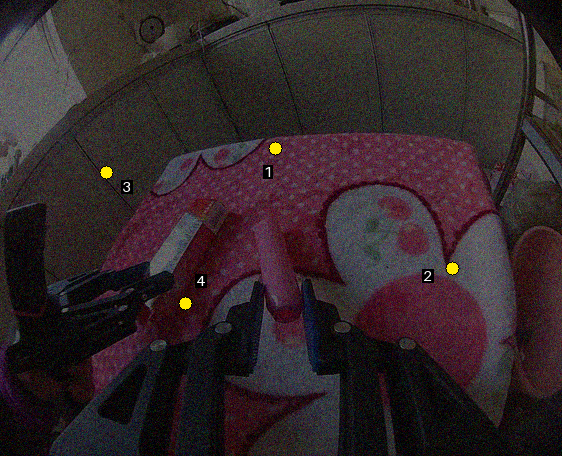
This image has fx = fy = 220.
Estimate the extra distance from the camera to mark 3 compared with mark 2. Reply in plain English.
Around 15.1in deeper.

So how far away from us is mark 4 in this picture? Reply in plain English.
Its depth is about 7.5in.

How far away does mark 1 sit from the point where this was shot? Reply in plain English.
Roughly 11.4in from the viewpoint.

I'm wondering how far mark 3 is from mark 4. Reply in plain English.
roughly 25.3in

